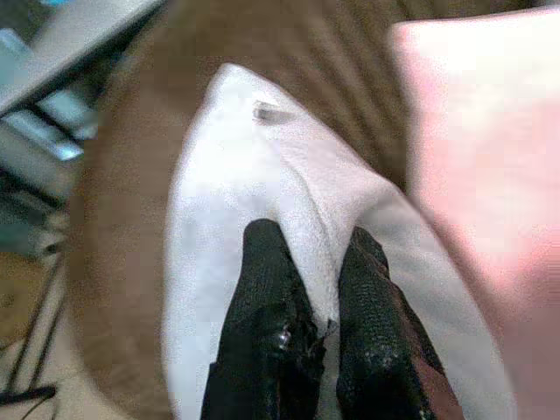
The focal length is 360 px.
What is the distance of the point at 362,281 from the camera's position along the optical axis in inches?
2.58

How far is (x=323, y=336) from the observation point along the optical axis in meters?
0.065

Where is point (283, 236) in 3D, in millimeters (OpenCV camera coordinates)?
(0, 6, 73)

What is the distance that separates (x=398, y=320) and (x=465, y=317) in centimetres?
5.9

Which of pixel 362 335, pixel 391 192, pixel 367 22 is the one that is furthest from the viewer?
pixel 367 22

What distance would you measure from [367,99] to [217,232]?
1.367 ft

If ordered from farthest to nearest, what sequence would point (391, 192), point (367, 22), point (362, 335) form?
point (367, 22) → point (391, 192) → point (362, 335)

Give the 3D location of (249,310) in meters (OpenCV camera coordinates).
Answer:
(-0.005, 0.018, 0.061)

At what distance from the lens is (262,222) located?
7.7 centimetres

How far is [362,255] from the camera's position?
0.228 feet

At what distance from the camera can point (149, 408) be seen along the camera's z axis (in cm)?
40.4

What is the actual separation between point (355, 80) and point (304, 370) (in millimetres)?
474

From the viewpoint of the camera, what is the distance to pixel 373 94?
484 millimetres

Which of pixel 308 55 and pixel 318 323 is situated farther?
pixel 308 55

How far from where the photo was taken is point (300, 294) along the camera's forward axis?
0.210 ft

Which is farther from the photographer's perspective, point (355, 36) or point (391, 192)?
point (355, 36)

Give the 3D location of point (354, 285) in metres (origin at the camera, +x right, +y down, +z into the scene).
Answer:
(0.013, 0.014, 0.065)

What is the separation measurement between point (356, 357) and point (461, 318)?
63mm

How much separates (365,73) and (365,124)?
0.218 ft

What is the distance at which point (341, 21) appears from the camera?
46.0 centimetres

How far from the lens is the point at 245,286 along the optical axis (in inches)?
2.56

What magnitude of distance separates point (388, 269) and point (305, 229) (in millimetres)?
18

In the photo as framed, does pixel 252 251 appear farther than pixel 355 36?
No
